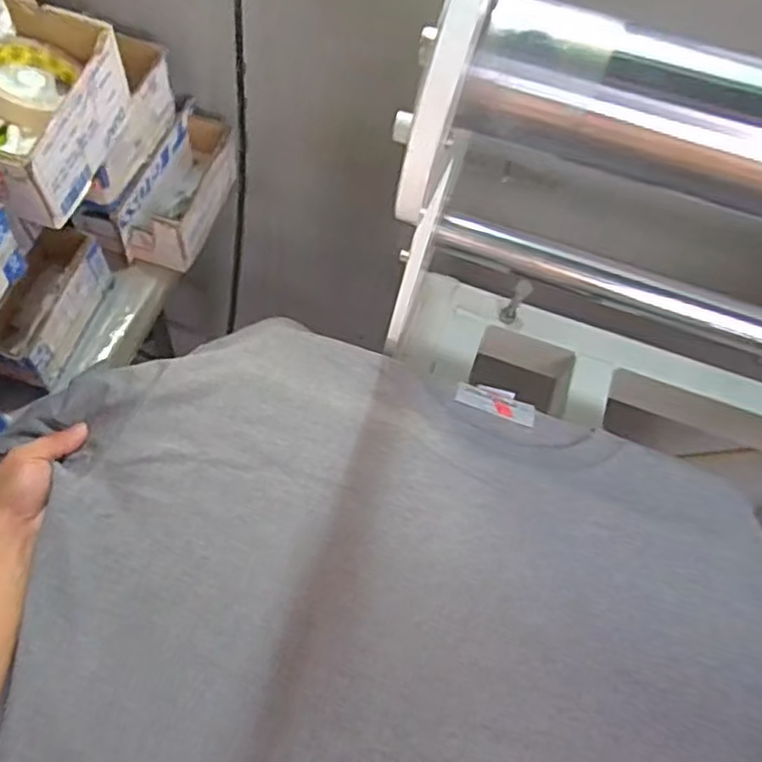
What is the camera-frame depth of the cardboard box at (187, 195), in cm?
72.8
